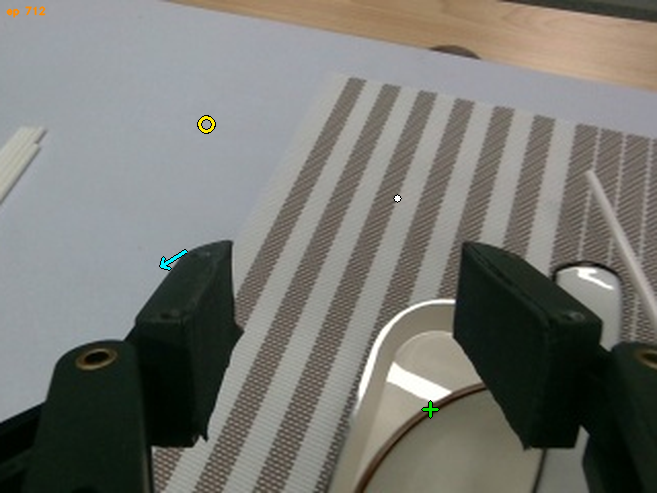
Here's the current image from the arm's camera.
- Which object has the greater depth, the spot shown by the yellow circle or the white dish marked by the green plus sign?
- The spot shown by the yellow circle.
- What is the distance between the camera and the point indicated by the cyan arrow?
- 22.9 cm.
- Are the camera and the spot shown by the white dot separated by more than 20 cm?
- Yes.
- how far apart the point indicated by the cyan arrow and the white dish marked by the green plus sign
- 16.1 cm.
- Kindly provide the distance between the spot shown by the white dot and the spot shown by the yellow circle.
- 12.9 cm.
